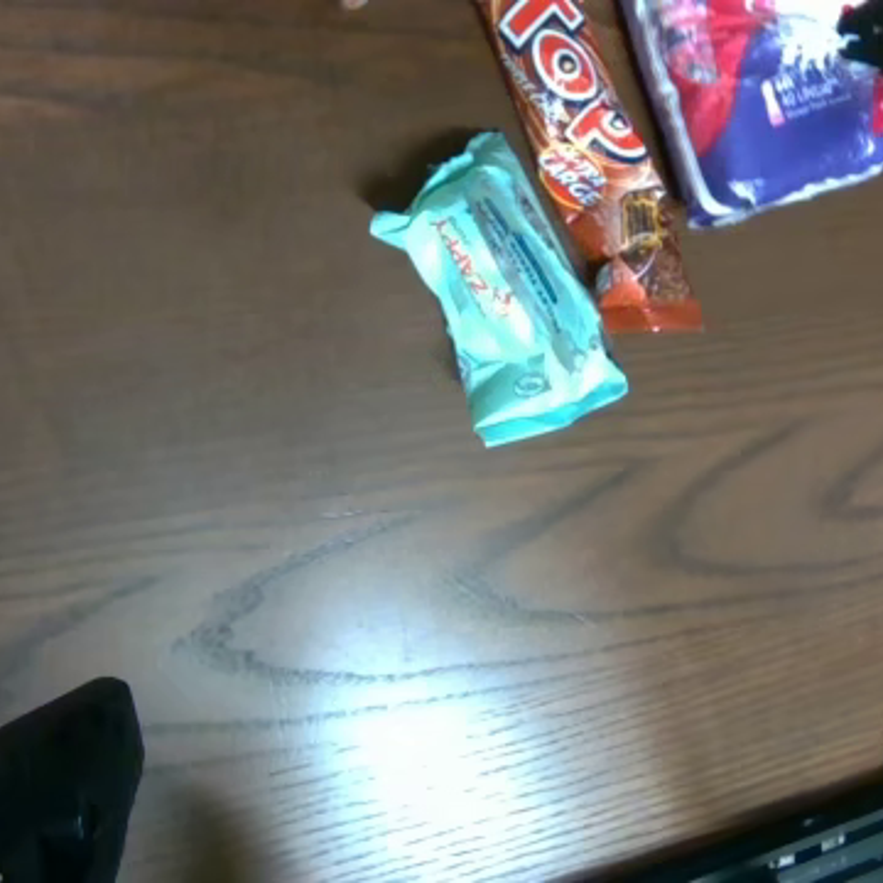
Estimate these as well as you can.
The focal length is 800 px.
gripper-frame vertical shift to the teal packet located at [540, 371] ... Down: 1.6 in.
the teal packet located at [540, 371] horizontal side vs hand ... Right.
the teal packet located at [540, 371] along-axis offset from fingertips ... 8.8 in.
